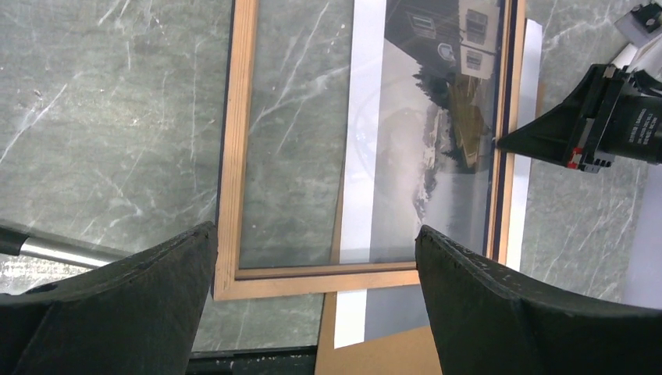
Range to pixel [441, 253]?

4.5 in.

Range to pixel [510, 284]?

3.2 in.

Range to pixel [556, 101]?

19.3 in.

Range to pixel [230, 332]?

12.2 in.

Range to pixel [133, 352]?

3.4 in.

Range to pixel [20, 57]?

8.8 in.

